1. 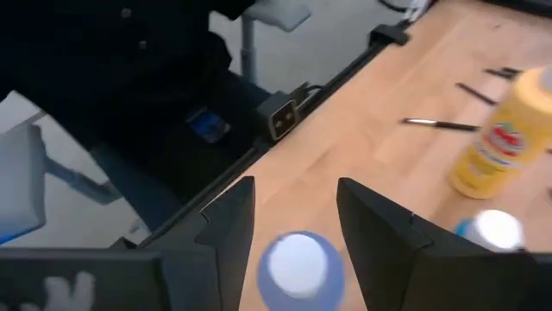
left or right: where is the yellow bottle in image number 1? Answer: Right
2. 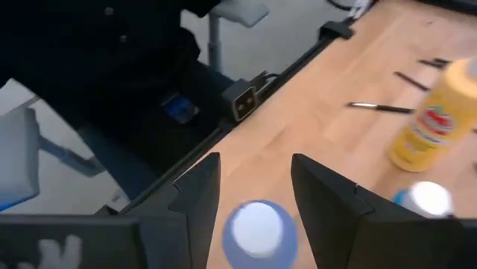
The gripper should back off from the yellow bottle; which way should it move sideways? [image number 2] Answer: Left
